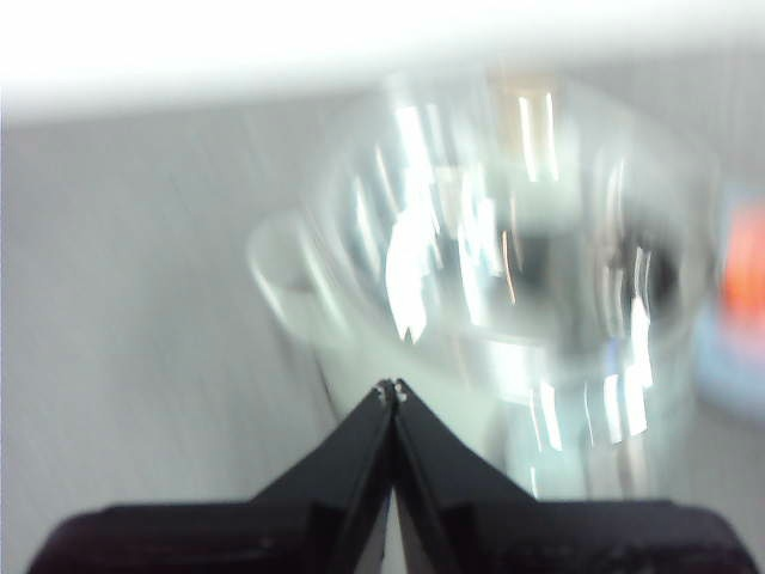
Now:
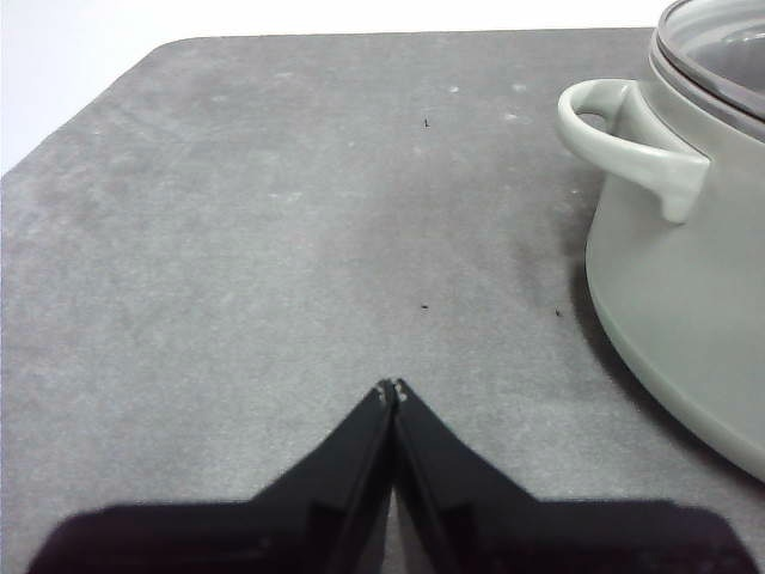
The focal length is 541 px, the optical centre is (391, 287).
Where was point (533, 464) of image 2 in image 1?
hidden
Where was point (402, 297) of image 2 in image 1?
[183, 394]
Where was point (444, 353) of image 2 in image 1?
[222, 436]
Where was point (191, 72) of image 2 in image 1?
out of view
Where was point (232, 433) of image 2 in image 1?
hidden
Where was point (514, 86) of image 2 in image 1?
[256, 153]
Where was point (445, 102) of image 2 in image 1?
[196, 179]
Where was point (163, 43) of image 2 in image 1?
out of view
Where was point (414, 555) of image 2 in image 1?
on the gripper
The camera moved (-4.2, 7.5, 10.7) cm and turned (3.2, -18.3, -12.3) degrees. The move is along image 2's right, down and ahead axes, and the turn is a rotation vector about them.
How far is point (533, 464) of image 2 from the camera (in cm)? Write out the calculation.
Match in image 1: hidden, so can't triangulate
Depth ≈ 22.9 cm
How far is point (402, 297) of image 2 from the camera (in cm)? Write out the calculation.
Match in image 1: (183, 394)
Lens distortion: small
Corrected for the turn = (183, 394) rotated by (-3.2, 18.3, 12.3) degrees = (343, 391)
Shift in y = 391 − 297 = 94 px
Pixels from centre = 391 − 287 = 104 px
Depth = (focal length × move down − pixels from centre × move ahead) / shift = (541 × 7.5 − 104 × 10.7) / 94 = (4057.5 − 1112.8) / 94 = 2944.7 / 94 = 31.3 cm
